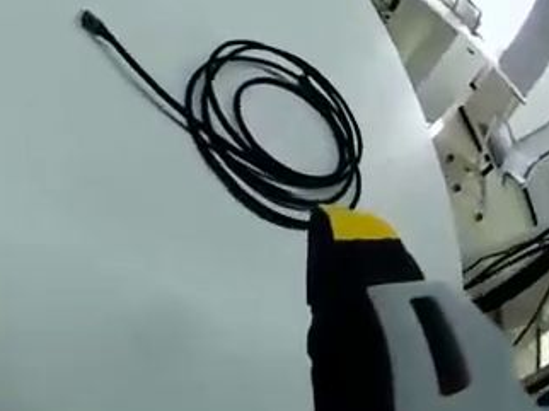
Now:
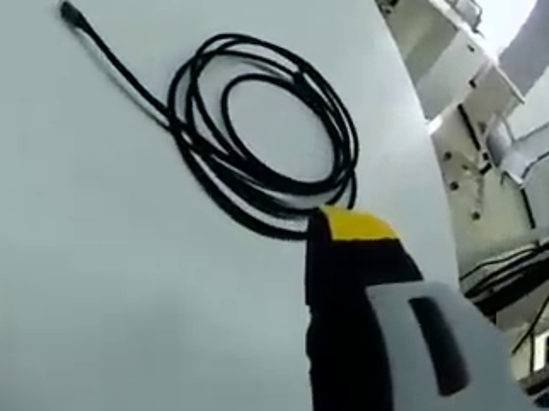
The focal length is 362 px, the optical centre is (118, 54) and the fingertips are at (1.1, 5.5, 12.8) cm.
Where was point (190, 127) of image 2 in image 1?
[207, 126]
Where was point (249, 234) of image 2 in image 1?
[263, 225]
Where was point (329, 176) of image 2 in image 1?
[336, 170]
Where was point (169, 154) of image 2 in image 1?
[188, 152]
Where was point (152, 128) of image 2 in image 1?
[172, 128]
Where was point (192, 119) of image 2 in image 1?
[209, 119]
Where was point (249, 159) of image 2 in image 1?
[263, 155]
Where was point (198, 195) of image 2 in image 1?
[216, 189]
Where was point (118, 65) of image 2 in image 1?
[139, 70]
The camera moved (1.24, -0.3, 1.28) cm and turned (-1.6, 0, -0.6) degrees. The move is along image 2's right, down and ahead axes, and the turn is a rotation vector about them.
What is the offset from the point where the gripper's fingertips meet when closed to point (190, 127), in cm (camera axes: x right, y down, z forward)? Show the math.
In image 1: (207, 126)
Lens distortion: too large to triangulate
Estimated depth ≈ 19.9 cm
Right of the camera ≈ 4.1 cm
Down from the camera ≈ 4.1 cm
From the fingertips = (right, down, depth) - fingertips = (4.1, 4.1, 19.9) - (1.1, 5.5, 12.8) = (3.0, -1.4, 7.1) cm
Between the fingers? no
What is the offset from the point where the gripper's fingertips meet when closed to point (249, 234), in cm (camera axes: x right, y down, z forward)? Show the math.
In image 1: (263, 225)
Lens distortion: large, but it has little effect on this depth
Corrected for the turn = (263, 225) rotated by (1.6, 0, 0.6) degrees = (259, 214)
Parallax in y = 214 - 234 = -20 px
Pixels from centre = 214 - 54 = 160 px
Depth = (focal length * move down - pixels from centre * move ahead) / parallax = (362 * (-0.3) - 160 * 1.28) / (-20) = (-108.6 - 204.8) / (-20) = -313.4 / (-20) = 15.7 cm
Right of the camera ≈ 6.6 cm
Down from the camera ≈ 9.1 cm
From the fingertips = (right, down, depth) - fingertips = (6.6, 9.1, 15.7) - (1.1, 5.5, 12.8) = (5.5, 3.6, 2.9) cm
Between the fingers? no
